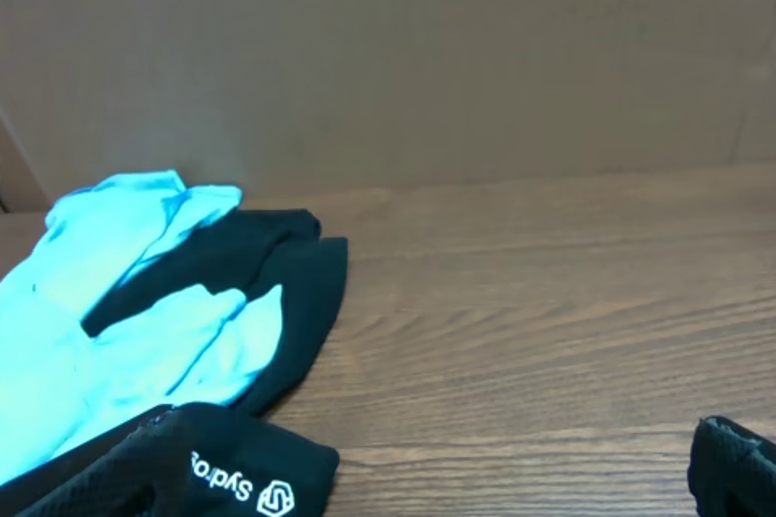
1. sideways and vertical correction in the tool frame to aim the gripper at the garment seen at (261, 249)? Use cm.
The alignment correction needed for the garment seen at (261, 249) in gripper coordinates is 16.8 centimeters to the left and 13.9 centimeters down.
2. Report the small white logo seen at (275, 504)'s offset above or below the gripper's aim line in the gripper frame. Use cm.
The up/down move of the end effector in its own frame that lines it up with the small white logo seen at (275, 504) is 15.0 centimeters down.
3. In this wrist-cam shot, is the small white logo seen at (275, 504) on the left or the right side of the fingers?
Left, that's it.
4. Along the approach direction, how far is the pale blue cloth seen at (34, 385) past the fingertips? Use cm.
19.1 centimeters along the approach axis.
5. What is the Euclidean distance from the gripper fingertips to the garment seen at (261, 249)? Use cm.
About 42.0 centimeters from the garment seen at (261, 249).
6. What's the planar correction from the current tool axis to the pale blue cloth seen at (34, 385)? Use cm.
The alignment correction needed for the pale blue cloth seen at (34, 385) in the gripper frame is 26.5 centimeters to the left and 15.4 centimeters down.
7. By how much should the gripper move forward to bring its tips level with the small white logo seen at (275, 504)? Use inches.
4.0 inches from the fingertips.
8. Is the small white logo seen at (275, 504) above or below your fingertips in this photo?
The small white logo seen at (275, 504) appears below the fingertips in the photo.
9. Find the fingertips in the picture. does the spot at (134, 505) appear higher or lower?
The spot at (134, 505) is lower in the picture.
